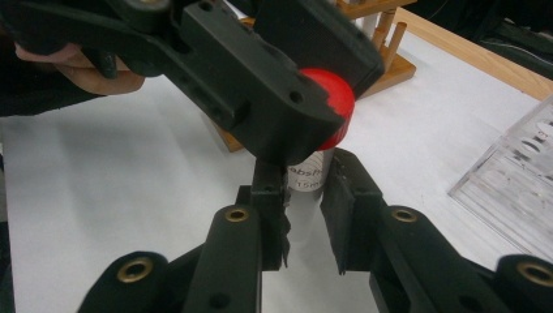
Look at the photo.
<question>Is the surface at (150, 166) in excess of 100 mm from the lens?</question>
<answer>Yes</answer>
<question>Has the cap at (338, 111) got more than 45 mm of space between it and the camera?</question>
<answer>Yes</answer>
<question>which one is more distant the surface at (339, 68) or the surface at (532, 251)</question>
<answer>The surface at (532, 251)</answer>
<question>distance the cap at (338, 111) and the surface at (150, 166)
Report lengths in mm.</question>
<answer>216 mm</answer>
<question>Depth check: is the surface at (476, 18) in front of the surface at (408, 235) from the camera's point of view?</question>
<answer>No</answer>
<question>I need to know which of the surface at (299, 170) and the surface at (198, 231) is farther from the camera.</question>
<answer>The surface at (198, 231)</answer>
<question>How far apart, point to point, are the surface at (532, 251) and the surface at (408, 235), in mm?</question>
<answer>221 mm</answer>
